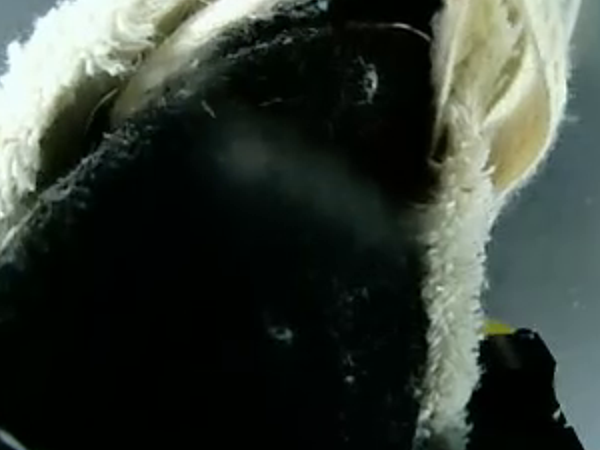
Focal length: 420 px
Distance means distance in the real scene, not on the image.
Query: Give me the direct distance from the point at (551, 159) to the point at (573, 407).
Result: Best guess: 0.142 m.
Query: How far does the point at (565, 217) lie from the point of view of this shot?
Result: The camera is 0.134 m from the point at (565, 217).
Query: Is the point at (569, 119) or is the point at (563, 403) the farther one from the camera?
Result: I think the point at (563, 403).
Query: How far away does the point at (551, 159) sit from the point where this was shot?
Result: 0.126 m or so.
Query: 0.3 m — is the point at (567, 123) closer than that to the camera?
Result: Yes
